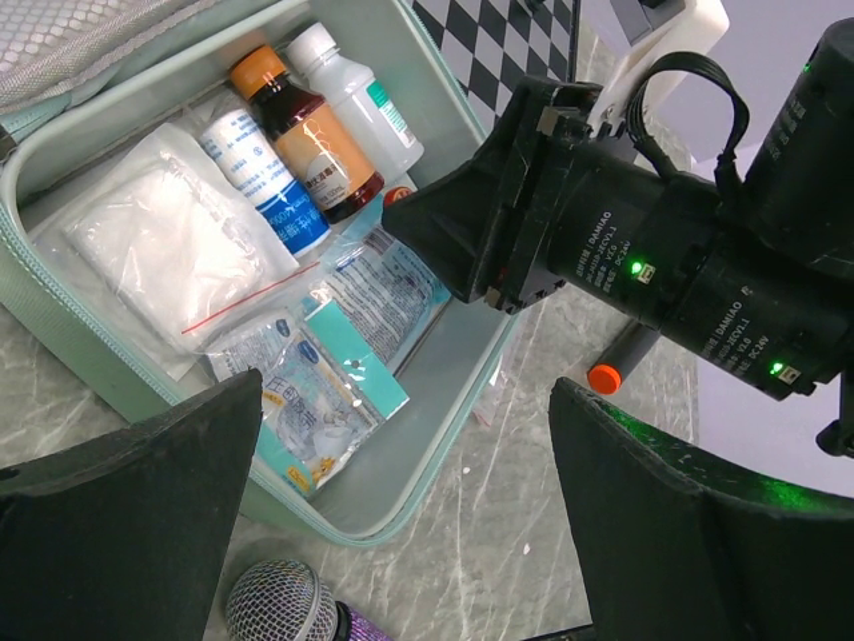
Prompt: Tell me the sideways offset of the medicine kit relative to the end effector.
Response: left by 109 mm

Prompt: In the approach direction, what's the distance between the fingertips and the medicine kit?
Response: 114 mm

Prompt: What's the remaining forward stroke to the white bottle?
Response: 230 mm

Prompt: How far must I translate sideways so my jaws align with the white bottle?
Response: left by 43 mm

